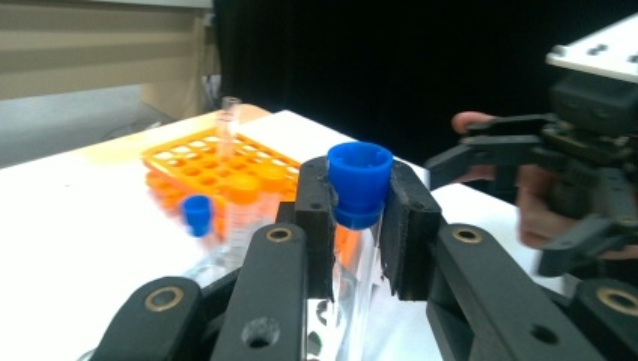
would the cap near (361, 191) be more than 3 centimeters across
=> Nope.
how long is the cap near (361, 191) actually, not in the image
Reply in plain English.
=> close to 3.0 centimeters
